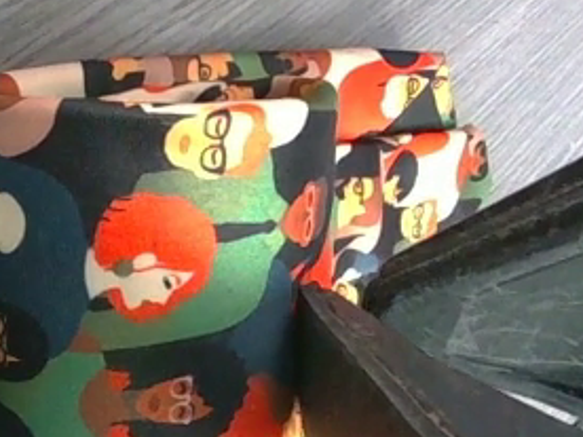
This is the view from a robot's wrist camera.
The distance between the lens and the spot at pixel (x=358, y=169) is 22.3 cm.
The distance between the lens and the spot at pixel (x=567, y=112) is 34.0 cm.
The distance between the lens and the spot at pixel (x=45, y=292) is 12.1 cm.
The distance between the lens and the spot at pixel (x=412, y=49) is 25.4 cm.
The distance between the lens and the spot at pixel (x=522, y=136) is 31.7 cm.
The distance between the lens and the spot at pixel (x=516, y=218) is 14.6 cm.
